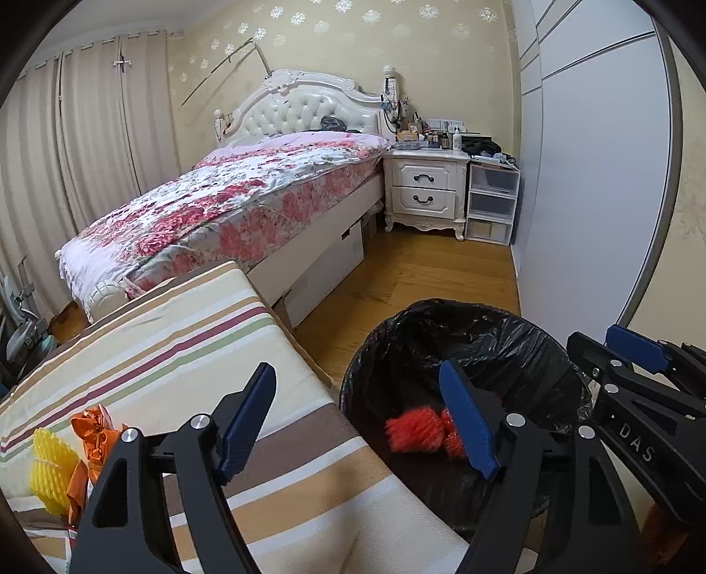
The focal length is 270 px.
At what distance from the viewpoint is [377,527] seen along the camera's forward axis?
101 millimetres

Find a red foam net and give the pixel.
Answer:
(412, 434)

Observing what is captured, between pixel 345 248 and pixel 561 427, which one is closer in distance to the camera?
pixel 561 427

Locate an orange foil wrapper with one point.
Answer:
[95,431]

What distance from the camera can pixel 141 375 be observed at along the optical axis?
0.608 ft

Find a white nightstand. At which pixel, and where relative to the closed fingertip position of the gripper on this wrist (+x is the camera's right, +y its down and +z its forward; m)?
[426, 194], offset (0.427, -0.670, 1.431)

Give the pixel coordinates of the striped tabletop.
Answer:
[198, 353]

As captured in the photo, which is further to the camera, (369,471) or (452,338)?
(452,338)

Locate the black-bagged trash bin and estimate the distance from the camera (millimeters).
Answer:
(485, 335), 326 millimeters

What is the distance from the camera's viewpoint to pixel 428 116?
1.606 metres

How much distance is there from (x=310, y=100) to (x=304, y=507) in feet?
7.770

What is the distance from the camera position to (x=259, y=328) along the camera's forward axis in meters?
0.225

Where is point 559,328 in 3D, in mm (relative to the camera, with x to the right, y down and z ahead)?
(564, 87, 598)

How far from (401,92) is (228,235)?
5.698 ft

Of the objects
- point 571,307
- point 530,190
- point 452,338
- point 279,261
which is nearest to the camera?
point 452,338

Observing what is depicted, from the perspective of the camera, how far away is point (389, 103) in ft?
5.123

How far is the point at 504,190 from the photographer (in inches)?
55.22

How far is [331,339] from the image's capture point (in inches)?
43.02

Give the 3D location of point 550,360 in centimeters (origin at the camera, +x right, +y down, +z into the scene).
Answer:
(23.3, 7.7, 25.9)

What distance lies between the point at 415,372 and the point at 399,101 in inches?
77.40

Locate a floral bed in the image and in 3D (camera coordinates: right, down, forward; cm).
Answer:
(242, 198), at (-33.2, -28.5, 70.1)

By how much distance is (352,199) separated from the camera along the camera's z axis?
1.306m

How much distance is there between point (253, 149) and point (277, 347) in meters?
2.096
